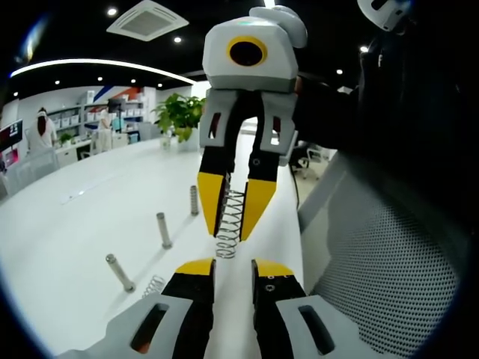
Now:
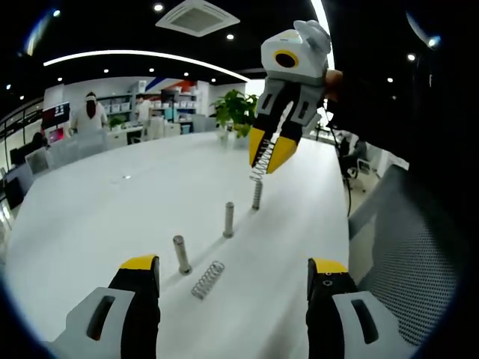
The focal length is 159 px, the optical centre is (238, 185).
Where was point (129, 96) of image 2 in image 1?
[78, 108]
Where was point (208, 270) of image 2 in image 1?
[149, 285]
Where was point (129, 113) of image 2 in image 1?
[78, 126]
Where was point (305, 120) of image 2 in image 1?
moved
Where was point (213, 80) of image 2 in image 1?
[160, 85]
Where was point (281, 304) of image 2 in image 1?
[231, 313]
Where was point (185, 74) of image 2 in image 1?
[133, 81]
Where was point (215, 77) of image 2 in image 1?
[161, 82]
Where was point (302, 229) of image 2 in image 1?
hidden
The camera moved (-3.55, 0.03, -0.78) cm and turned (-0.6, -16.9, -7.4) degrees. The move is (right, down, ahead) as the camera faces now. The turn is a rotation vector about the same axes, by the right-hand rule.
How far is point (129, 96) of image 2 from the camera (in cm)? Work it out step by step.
Same point in image 1: (78, 108)
Lens distortion: too large to triangulate
Estimated depth ≈ 322.7 cm
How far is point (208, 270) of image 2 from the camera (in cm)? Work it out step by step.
Same point in image 1: (149, 285)
Lens distortion: too large to triangulate
Estimated depth ≈ 17.5 cm
